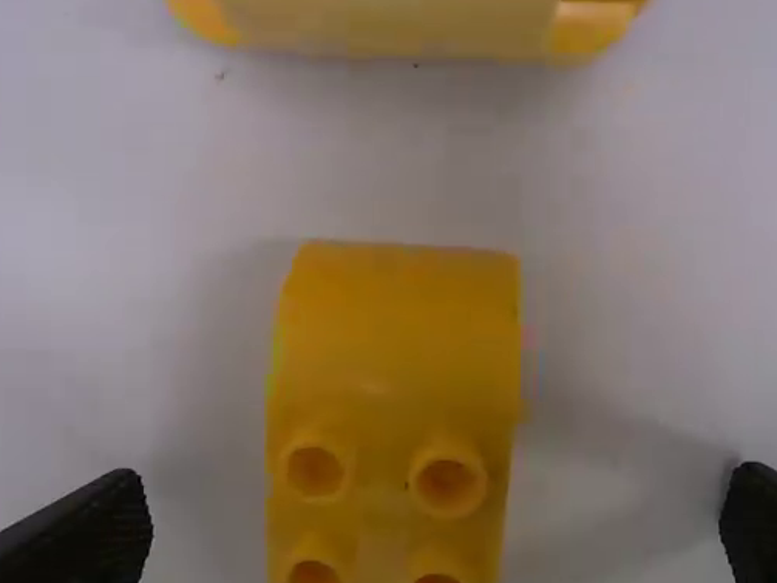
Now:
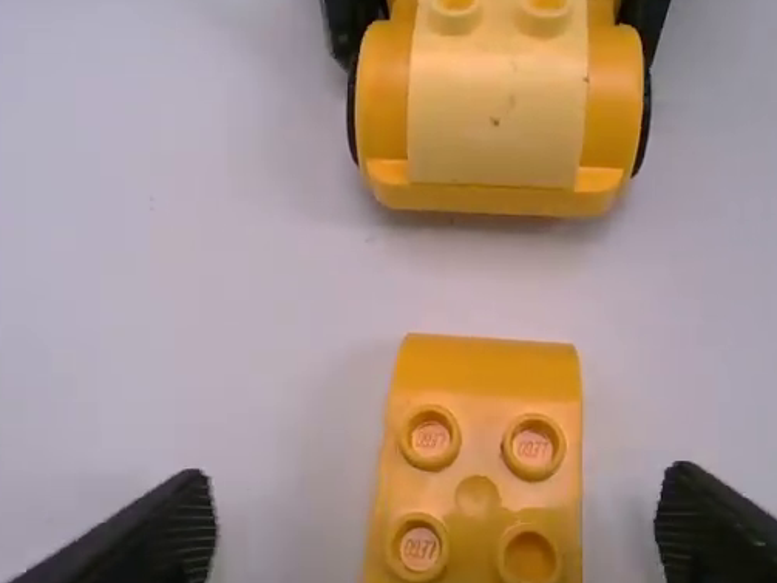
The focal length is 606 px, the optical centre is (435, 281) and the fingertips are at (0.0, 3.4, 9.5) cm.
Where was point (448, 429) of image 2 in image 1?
[339, 455]
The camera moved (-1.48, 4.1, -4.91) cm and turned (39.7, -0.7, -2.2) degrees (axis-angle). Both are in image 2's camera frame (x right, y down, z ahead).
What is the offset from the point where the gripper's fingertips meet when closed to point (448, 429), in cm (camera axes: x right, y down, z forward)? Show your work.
Match in image 1: (339, 455)
Lens distortion: small
Corrected for the turn = (339, 455) rotated by (-39.7, 0.7, 2.2) degrees = (259, 1159)
Shift in y = 1159 - 429 = 730 px
Pixels from centre = 1159 - 281 = 878 px
Depth = (focal length × move down - pixels from centre × move ahead) / shift = (606 × 4.1 - 878 × (-4.91)) / 730 = (2484.6 - (-4310.98)) / 730 = 6795.58 / 730 = 9.3 cm
Right of the camera = (x - centre x) × depth / focal length = (448 - 435) × 9.3 / 606 = 0.2 cm
Down from the camera = (y - centre y) × depth / focal length = (429 - 281) × 9.3 / 606 = 2.3 cm
From the fingertips = (right, down, depth) - fingertips = (0.2, 2.3, 9.3) - (0.0, 3.4, 9.5) = (0.2, -1.1, -0.2) cm
Would the fingertips close on that exact spot? maybe
